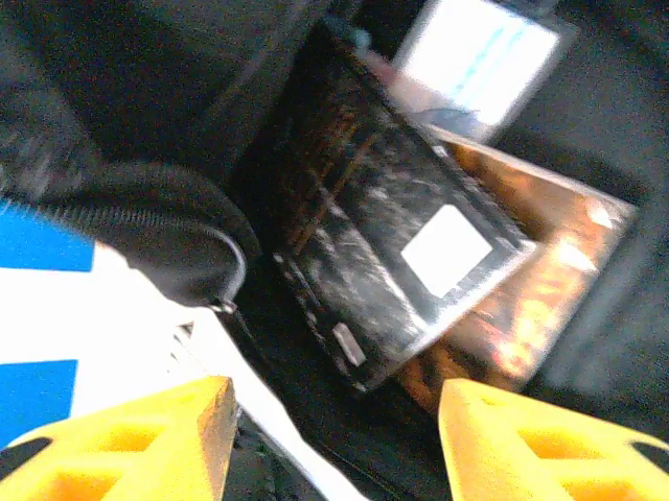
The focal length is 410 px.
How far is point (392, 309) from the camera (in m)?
0.23
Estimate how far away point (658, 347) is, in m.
0.18
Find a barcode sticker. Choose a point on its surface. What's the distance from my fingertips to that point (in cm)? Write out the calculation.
Where the fingertips would meet: pixel (338, 397), depth ~ 9.4 cm
Barcode sticker: pixel (446, 249), depth ~ 21.1 cm
Forward = object depth - fingertip depth = 21.1 - 9.4 = 11.7 cm
Right of the fingertips ~ 5.7 cm
Down from the fingertips ~ -3.4 cm
Total distance = sqrt(forward**2 + right**2 + down**2) = sqrt(11.7**2 + 5.7**2 + (-3.4)**2) = 13.5 cm
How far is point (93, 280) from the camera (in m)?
0.56
